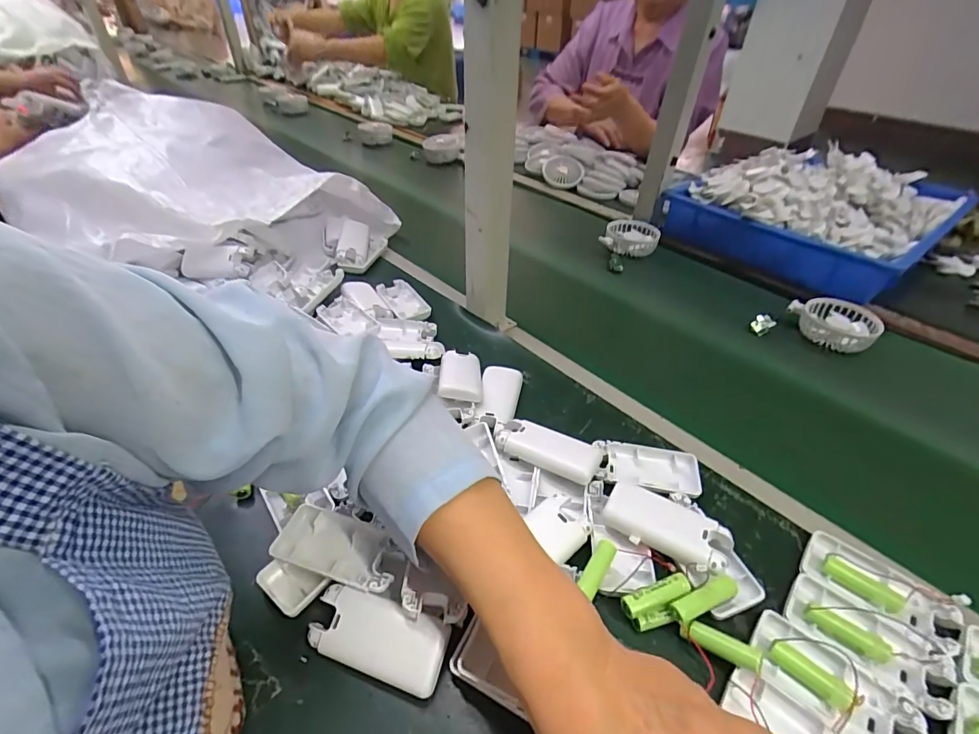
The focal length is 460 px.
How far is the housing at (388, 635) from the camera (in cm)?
31.1
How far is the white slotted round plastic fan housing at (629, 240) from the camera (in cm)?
80.4
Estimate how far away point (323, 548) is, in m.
0.341
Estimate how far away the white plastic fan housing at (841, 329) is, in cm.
62.4
